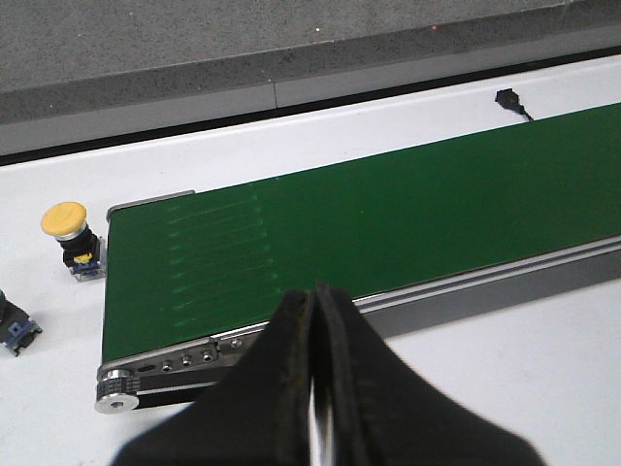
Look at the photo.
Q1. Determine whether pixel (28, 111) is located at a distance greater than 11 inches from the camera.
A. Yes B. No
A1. A

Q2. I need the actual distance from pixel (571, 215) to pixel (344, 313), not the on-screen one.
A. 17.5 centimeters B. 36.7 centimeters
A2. B

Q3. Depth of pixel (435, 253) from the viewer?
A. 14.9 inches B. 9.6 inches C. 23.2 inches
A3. A

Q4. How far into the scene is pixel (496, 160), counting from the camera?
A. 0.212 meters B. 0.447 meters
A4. B

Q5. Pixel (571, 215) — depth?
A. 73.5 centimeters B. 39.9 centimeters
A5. B

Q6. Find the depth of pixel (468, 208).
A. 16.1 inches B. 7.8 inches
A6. A

